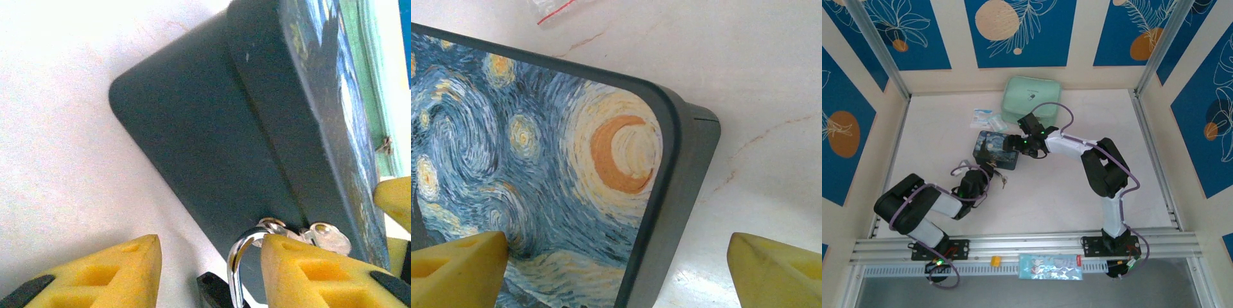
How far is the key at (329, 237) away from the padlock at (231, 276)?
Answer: 4.0 centimetres
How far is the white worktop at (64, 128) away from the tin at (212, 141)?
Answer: 5.1 centimetres
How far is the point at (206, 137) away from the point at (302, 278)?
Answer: 5.0 centimetres
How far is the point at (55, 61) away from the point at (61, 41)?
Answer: 0.9 centimetres
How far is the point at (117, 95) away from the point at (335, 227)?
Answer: 9.4 centimetres
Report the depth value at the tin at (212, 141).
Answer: 8.8 centimetres
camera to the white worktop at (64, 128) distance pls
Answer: 8.6 centimetres
